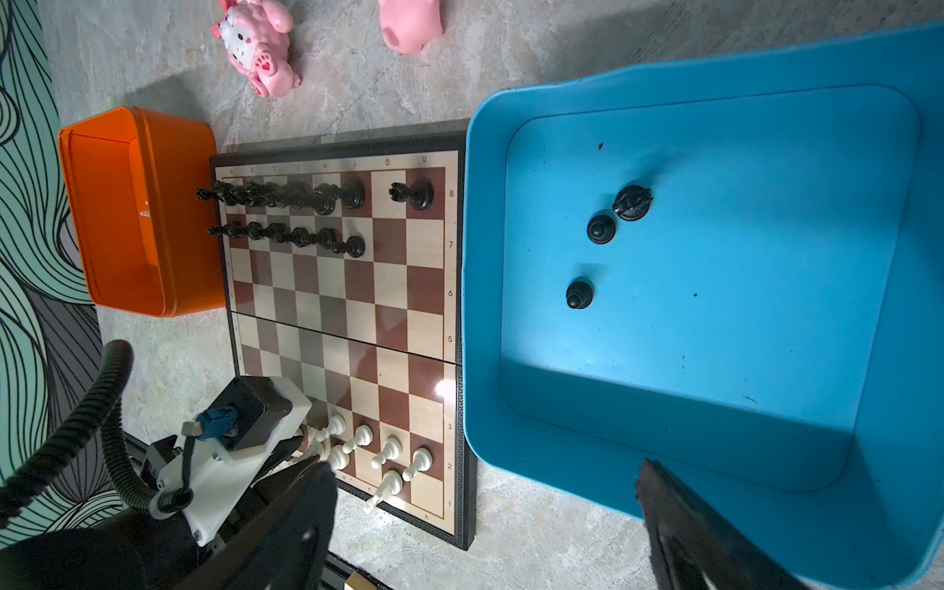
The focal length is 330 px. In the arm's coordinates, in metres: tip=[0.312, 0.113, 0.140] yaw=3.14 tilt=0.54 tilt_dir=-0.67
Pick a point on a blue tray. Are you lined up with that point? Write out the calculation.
Blue tray: at (474, 255)
Where the gripper would land: (569, 347)
Offset right in the picture ≈ -0.043 m
Offset up in the picture ≈ 0.056 m
Picture right, in the arm's axes = (cos(yaw), sin(yaw)) = (cos(3.14), sin(3.14)) = (-1.000, 0.002)
Picture up, in the arm's axes = (-sin(yaw), cos(yaw)) = (-0.002, -1.000)
Move = offset right × picture right + offset up × picture up = -0.043 × (-1.000, 0.002) + 0.056 × (-0.002, -1.000) = (0.043, -0.056) m
Target = tip + move = (0.312, 0.113) + (0.043, -0.056) = (0.355, 0.057) m
Distance to move = √(0.043² + (-0.056)²) = 0.071 m
Lined up (within 0.02 m)? 0.071 ≥ 0.02, so no
